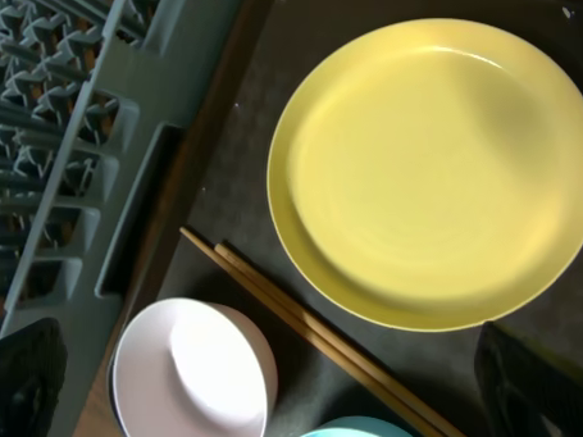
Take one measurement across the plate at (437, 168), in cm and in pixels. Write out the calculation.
Physical span ≈ 18.7 cm
Edge pixels: (435, 18), (435, 331)
Span in pixels = 331 - 18 = 313 px
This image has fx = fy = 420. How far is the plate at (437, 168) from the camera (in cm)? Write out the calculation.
Distance = focal length × physical span / span in pixels = 420 × 18.7 / 313 = 25.1 cm
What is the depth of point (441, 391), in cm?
25.0
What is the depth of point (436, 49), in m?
0.260
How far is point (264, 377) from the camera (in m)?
0.252
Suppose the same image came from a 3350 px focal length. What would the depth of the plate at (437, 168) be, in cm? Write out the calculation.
Distance = focal length × physical span / span in pixels = 3350 × 18.7 / 313 = 200.1 cm
